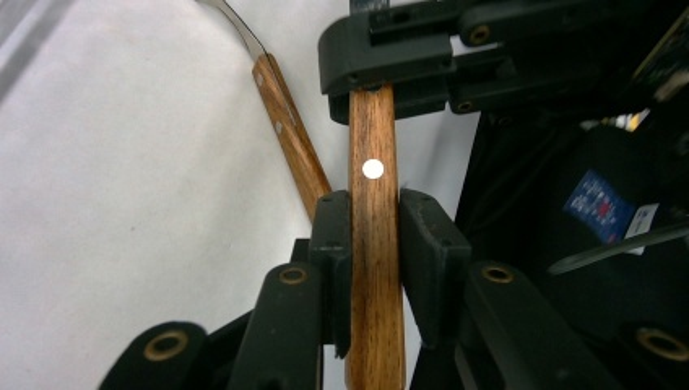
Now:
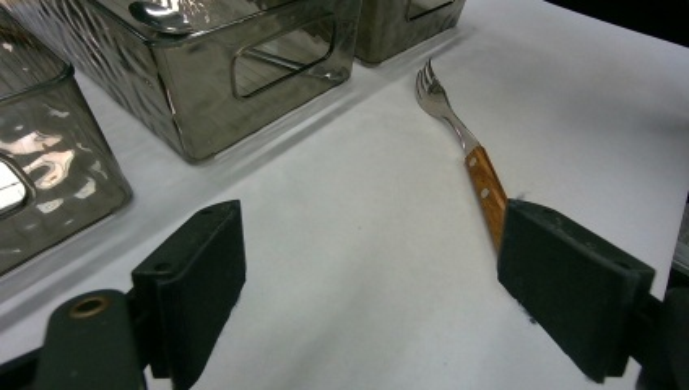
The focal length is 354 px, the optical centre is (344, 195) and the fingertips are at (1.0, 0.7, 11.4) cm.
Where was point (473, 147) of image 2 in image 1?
[257, 55]
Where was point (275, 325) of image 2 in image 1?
out of view
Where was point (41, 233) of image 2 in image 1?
out of view
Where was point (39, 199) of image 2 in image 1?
out of view
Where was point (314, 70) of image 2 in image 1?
out of view
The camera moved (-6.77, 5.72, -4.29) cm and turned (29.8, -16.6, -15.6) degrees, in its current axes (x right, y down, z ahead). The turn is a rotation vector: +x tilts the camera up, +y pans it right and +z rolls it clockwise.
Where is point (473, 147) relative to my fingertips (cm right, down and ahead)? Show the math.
Same point in image 1: (257, 55)
Lens distortion: small
Without the rotation = (257, 55) rotated by (-29.8, 16.6, 15.6) degrees = (378, 243)
Shift in y = 243 - 147 = 96 px
Pixels from centre = 243 - 195 = 48 px
Depth = (focal length * move down - pixels from centre * move ahead) / shift = (354 * 5.72 - 48 * (-4.29)) / 96 = (2024.88 - (-205.92)) / 96 = 2230.8 / 96 = 23.2 cm
Right of the camera = (x - centre x) * depth / focal length = (473 - 344) * 23.2 / 354 = 8.5 cm
Down from the camera = (y - centre y) * depth / focal length = (147 - 195) * 23.2 / 354 = -3.1 cm
From the fingertips = (right, down, depth) - fingertips = (8.5, -3.1, 23.2) - (1.0, 0.7, 11.4) = (7.5, -3.8, 11.8) cm
Between the fingers? no
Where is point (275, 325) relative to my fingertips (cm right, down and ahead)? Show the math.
Same point in image 1: out of view, so can't triangulate
Depth by eye ≈ 15.6 cm
Right of the camera = (x - centre x) * depth / focal length = (275 - 344) * 15.6 / 354 = -3.0 cm
Down from the camera = (y - centre y) * depth / focal length = (325 - 195) * 15.6 / 354 = 5.7 cm
From the fingertips = (right, down, depth) - fingertips = (-3.0, 5.7, 15.6) - (1.0, 0.7, 11.4) = (-4.0, 5.0, 4.2) cm
Between the fingers? no
